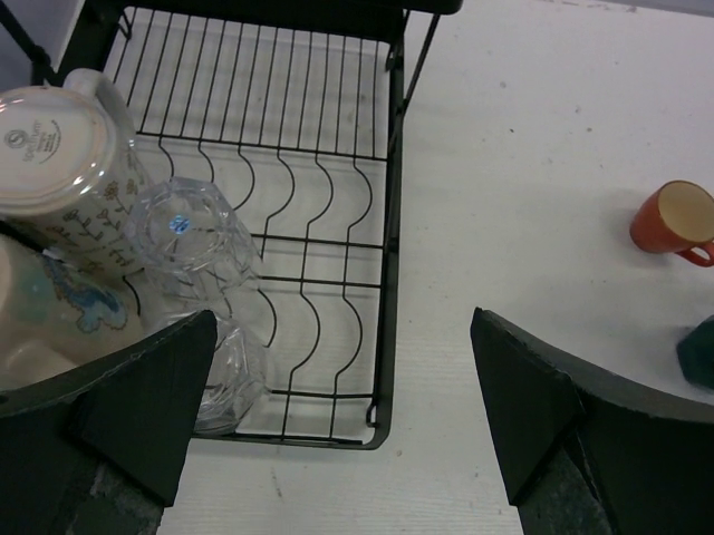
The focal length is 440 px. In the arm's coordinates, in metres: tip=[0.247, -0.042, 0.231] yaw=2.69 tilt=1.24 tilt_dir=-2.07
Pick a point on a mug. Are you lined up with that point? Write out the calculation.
Mug: at (673, 222)
Where the gripper would land if lowered straight down: (318, 406)
Error right in the image ≈ 0.307 m
Error up in the image ≈ 0.152 m
Image right, in the arm's axes = (cos(yaw), sin(yaw)) = (cos(2.69), sin(2.69)) = (-0.900, 0.436)
Image up, in the arm's axes = (-sin(yaw), cos(yaw)) = (-0.436, -0.900)
Move = error right × image right + error up × image up = 0.307 × (-0.900, 0.436) + 0.152 × (-0.436, -0.900) = (-0.343, -0.003) m
Goal = tip + move = (0.247, -0.042) + (-0.343, -0.003) = (-0.096, -0.045) m
Distance to move = √((-0.343)² + (-0.003)²) = 0.343 m
Lined up (within 0.02 m)? 0.343 ≥ 0.02, so no
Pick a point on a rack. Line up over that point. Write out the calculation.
Rack: at (279, 106)
Where the gripper would land if lowered straight down: (318, 406)
Error right in the image ≈ -0.048 m
Error up in the image ≈ 0.281 m
Image right, in the arm's axes = (cos(yaw), sin(yaw)) = (cos(2.69), sin(2.69)) = (-0.900, 0.436)
Image up, in the arm's axes = (-sin(yaw), cos(yaw)) = (-0.436, -0.900)
Move = error right × image right + error up × image up = -0.048 × (-0.900, 0.436) + 0.281 × (-0.436, -0.900) = (-0.079, -0.274) m
Goal = tip + move = (0.247, -0.042) + (-0.079, -0.274) = (0.168, -0.316) m
Distance to move = √((-0.079)² + (-0.274)²) = 0.285 m
Lined up before the move (within 0.02 m)? 0.285 ≥ 0.02, so no
